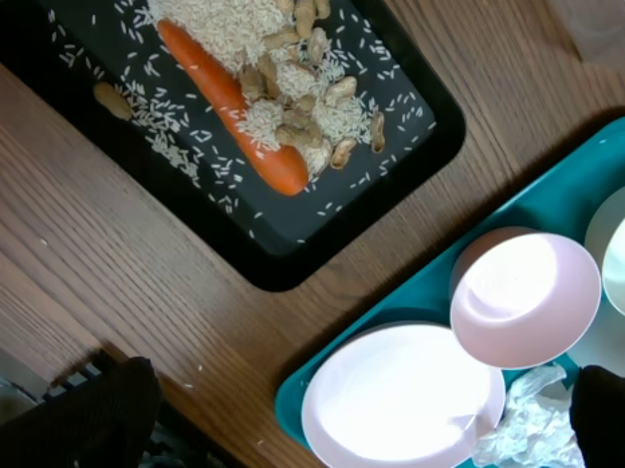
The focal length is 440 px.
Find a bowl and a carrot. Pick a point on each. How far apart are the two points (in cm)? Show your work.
Bowl: at (523, 274), depth: about 37.2 cm
Carrot: at (279, 165), depth: about 29.1 cm
Gap in the image plane: about 20.9 cm
Depth gap = 37.2 - 29.1 = 8.1 cm
Distance = sqrt(gap in the image plane^2 + depth gap^2) = sqrt(20.9^2 + 8.1^2) = 22.4 cm
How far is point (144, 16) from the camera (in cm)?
26.9
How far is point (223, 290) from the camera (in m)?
0.353
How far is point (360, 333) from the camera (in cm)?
36.9
